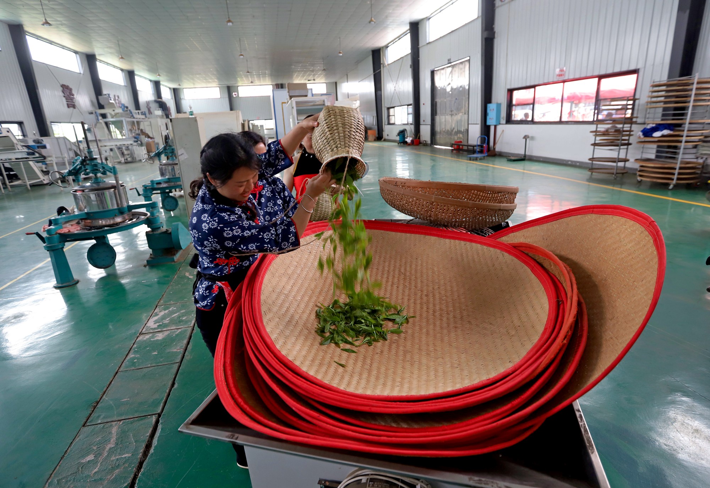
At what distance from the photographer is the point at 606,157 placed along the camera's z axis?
7727mm

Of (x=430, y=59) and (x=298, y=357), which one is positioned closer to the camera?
(x=298, y=357)

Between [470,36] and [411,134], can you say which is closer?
[470,36]

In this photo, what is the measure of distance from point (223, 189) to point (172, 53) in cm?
1848

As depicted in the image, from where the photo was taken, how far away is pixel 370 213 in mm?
5148

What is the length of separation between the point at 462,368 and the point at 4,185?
508 inches

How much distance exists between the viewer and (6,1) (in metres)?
9.70

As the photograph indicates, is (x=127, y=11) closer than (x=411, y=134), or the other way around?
(x=127, y=11)

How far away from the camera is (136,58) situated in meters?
17.1

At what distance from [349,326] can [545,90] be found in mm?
9611

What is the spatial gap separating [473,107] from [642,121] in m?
5.61

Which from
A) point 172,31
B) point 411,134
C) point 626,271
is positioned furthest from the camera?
point 411,134

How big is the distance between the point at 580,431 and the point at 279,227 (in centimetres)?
100

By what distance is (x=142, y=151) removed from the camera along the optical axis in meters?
15.0

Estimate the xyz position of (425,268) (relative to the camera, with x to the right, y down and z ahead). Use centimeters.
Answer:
(33, 12, 178)

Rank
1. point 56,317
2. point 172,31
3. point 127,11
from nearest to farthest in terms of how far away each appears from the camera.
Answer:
point 56,317 → point 127,11 → point 172,31

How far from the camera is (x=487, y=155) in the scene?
36.2ft

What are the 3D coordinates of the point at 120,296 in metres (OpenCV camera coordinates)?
(-1.99, 0.45, 3.23)

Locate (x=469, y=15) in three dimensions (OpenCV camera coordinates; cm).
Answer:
(335, -668, 1116)

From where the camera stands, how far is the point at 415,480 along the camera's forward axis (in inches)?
34.6

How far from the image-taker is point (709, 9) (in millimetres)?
5484

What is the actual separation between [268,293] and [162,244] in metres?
3.06

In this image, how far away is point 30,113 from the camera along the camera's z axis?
486 inches
